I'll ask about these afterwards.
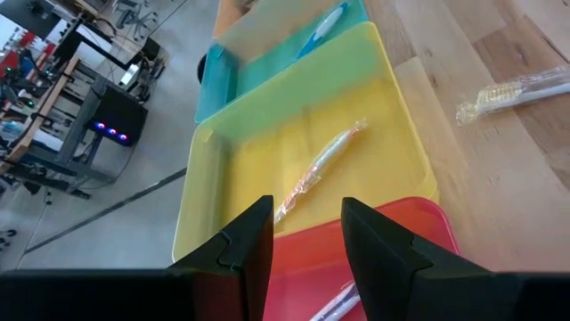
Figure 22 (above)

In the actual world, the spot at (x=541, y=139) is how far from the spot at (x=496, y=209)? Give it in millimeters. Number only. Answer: 59
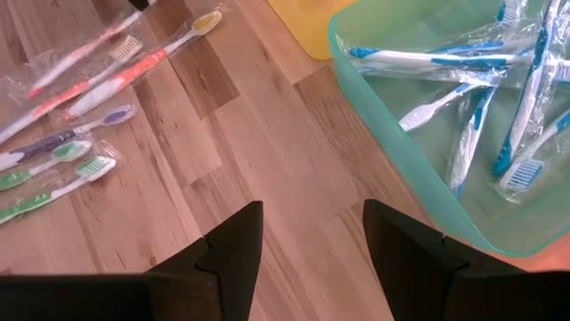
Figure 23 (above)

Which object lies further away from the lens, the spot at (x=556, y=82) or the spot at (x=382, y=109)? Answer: spot at (x=556, y=82)
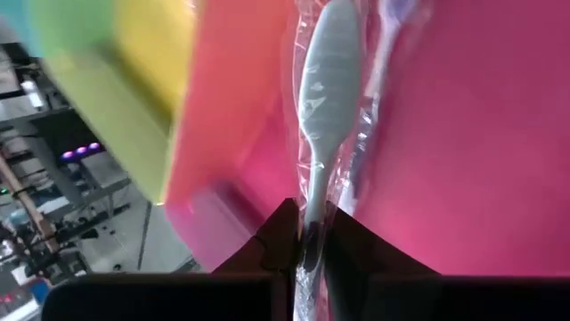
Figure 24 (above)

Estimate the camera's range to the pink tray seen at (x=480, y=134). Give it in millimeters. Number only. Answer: 125
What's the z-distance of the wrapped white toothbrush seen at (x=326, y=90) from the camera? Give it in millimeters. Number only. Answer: 75
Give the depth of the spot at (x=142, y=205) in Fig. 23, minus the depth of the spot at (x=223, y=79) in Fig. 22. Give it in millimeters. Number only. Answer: -234
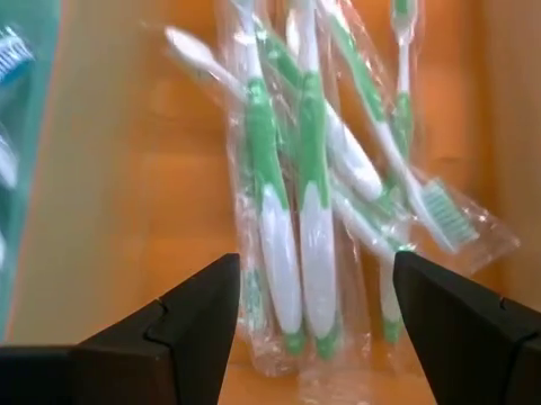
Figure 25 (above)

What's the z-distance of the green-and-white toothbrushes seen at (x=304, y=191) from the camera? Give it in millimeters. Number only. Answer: 157
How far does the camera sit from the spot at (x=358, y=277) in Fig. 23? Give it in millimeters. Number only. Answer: 217
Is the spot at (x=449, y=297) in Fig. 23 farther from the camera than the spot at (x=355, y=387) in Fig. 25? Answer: Nope.
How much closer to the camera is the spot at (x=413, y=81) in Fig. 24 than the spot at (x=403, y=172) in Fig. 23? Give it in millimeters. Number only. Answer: 91
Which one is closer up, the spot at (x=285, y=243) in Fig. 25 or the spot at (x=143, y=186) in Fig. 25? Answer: spot at (x=285, y=243) in Fig. 25
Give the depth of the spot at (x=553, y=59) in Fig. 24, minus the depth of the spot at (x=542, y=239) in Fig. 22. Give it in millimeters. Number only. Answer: -77
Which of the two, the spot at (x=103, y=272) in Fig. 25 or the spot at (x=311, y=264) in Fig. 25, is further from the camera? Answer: spot at (x=103, y=272) in Fig. 25
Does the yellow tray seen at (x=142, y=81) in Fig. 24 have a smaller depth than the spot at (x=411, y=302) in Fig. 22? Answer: Nope.
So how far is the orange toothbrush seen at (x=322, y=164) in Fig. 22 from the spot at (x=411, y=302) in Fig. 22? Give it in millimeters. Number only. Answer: 239
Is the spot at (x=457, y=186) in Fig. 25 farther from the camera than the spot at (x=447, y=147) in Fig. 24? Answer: Yep.
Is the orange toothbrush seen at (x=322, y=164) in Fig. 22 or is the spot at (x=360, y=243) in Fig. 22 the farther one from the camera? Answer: orange toothbrush seen at (x=322, y=164) in Fig. 22
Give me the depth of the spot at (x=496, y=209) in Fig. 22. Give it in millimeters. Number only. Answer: 200
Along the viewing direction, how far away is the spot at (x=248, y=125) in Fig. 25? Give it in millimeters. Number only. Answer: 168
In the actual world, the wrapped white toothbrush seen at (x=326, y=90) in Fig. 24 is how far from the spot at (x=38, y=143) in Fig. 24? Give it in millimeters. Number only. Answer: 3326
